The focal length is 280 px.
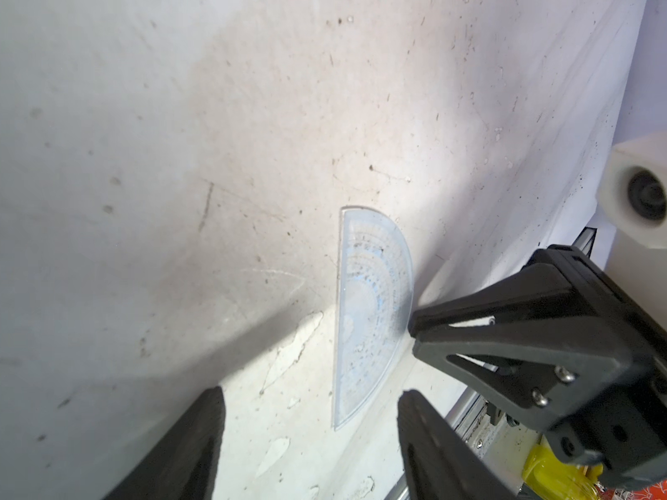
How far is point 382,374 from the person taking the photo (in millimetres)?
166

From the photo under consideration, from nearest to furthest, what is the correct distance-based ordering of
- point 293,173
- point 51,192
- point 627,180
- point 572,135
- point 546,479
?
point 51,192 → point 293,173 → point 627,180 → point 572,135 → point 546,479

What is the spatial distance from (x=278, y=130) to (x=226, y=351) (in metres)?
0.071

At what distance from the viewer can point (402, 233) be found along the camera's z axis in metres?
0.147

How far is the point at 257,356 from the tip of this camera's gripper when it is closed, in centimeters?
2.6

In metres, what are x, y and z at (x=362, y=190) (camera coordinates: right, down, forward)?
(0.012, -0.024, 0.119)

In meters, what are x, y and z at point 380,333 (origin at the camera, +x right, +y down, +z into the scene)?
(0.025, 0.042, 0.154)

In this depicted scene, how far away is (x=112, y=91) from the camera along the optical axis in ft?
0.193

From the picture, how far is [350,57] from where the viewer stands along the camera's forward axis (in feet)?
0.325

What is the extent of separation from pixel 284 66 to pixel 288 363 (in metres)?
0.100

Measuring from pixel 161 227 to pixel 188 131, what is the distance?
0.081ft

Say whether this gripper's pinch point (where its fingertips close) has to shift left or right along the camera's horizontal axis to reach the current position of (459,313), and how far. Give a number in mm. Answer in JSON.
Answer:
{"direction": "right", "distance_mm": 73}

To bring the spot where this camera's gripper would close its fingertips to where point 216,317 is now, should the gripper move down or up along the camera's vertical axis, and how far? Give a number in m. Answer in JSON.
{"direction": "up", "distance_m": 0.029}

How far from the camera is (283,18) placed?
8.0cm

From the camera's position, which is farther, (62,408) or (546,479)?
(546,479)

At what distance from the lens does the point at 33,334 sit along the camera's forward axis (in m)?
0.059

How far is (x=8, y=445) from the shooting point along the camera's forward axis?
0.061 m

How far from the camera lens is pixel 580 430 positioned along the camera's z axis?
0.146 metres

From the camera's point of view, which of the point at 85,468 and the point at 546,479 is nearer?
the point at 85,468

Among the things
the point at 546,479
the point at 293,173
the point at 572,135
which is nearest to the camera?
the point at 293,173

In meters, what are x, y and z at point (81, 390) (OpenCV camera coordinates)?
(-0.065, 0.034, 0.068)

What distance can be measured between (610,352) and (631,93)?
53.0 cm

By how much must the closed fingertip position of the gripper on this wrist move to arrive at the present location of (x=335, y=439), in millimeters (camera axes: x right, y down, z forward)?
(7, 45, 55)

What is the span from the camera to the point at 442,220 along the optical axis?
17.0 centimetres

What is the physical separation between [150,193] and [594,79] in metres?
0.435

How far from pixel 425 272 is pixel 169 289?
0.453 ft

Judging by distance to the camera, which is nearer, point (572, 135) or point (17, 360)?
point (17, 360)
